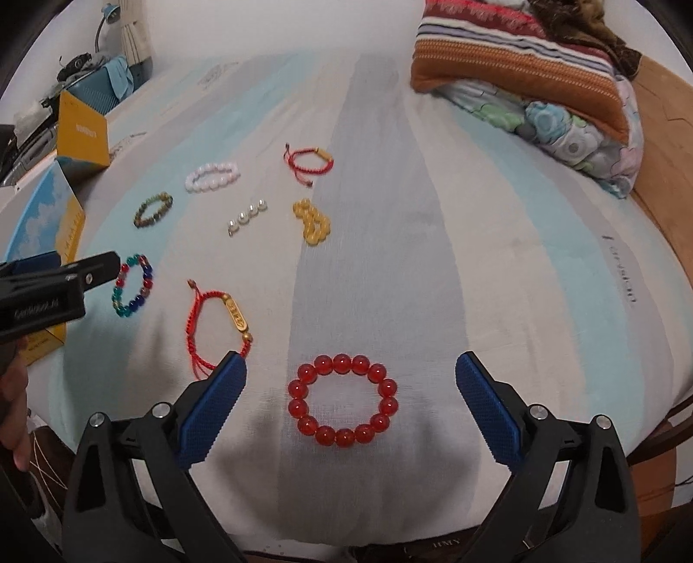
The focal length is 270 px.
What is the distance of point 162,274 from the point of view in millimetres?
212

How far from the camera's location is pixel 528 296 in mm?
237

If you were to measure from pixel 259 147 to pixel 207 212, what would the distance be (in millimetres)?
161

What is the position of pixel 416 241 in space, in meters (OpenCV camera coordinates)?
(0.064, -0.042, 0.263)

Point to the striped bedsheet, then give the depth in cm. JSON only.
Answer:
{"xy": [476, 242], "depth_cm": 27.3}

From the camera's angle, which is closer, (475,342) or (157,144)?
(475,342)

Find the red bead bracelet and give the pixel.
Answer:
(341,400)

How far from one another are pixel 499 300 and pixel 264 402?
0.733 feet

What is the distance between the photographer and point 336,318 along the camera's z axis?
0.21 meters

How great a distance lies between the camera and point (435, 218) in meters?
0.29

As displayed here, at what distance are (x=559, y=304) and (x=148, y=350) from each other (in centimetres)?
41.1

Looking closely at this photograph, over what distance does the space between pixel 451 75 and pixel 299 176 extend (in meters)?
0.63

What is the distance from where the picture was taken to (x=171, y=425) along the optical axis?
5.8cm

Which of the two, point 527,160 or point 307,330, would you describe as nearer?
point 307,330

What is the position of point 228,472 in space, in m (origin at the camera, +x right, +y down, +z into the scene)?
(-0.087, 0.132, 0.135)

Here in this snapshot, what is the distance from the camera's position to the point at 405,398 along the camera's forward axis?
7.04 inches

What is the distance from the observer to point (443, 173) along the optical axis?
35.1cm

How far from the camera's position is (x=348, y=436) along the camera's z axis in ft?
0.52

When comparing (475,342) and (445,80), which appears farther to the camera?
(445,80)
